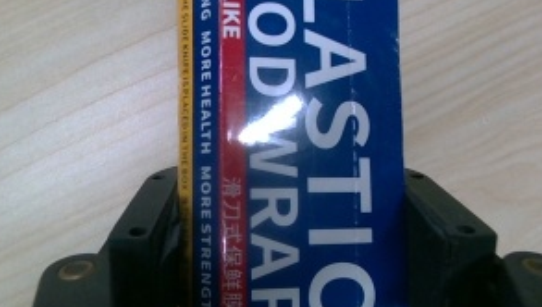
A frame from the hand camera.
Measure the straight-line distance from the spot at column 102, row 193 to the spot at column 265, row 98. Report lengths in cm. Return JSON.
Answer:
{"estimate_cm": 9.5}
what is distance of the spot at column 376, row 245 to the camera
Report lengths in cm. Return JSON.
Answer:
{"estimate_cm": 8.4}
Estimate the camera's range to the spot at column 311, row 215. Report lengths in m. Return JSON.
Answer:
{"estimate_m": 0.082}
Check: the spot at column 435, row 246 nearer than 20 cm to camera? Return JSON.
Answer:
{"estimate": true}
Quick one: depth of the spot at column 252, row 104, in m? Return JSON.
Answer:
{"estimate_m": 0.084}
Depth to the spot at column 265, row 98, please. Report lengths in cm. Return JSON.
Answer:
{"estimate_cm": 8.5}
